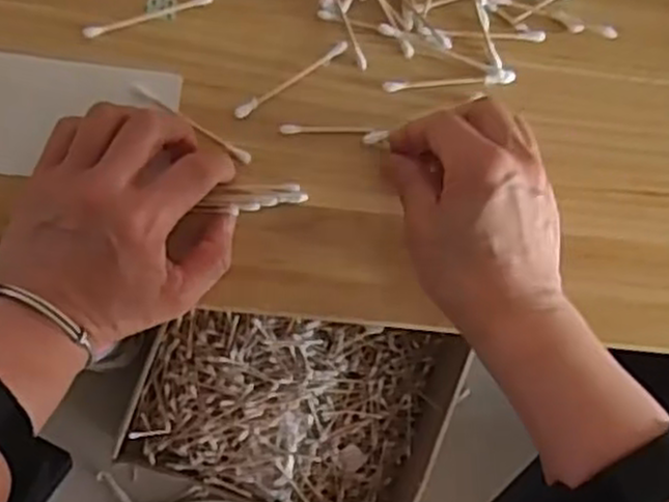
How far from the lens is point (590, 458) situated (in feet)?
1.111

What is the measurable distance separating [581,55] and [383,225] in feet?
0.493

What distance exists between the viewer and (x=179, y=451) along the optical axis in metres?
0.849

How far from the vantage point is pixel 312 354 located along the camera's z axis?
87.7 centimetres

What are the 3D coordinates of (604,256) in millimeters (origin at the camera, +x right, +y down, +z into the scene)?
(148, 3, 456)

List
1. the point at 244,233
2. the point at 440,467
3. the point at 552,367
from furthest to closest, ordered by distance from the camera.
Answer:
1. the point at 440,467
2. the point at 244,233
3. the point at 552,367

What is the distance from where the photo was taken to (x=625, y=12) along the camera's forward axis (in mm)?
474

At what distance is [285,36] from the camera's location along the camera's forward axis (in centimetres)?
44.8

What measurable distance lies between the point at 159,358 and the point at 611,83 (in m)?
0.568

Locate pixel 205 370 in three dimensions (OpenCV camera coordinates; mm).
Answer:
(-136, 127, 856)

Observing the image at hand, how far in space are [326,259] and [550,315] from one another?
12.8 cm

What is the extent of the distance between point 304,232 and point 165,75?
4.50 inches

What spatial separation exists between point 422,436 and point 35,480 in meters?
0.590

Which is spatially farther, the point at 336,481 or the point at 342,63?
the point at 336,481

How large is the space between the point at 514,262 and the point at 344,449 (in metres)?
0.558

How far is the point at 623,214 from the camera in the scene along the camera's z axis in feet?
1.516

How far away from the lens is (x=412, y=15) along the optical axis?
454 mm

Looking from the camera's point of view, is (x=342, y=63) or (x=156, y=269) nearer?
(x=156, y=269)

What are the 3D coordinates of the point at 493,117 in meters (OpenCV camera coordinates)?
(0.078, -0.066, 0.405)

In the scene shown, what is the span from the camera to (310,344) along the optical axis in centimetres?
87.9

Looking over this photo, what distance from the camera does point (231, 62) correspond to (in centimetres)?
44.4

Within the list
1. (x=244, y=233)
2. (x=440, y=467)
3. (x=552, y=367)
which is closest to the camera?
(x=552, y=367)
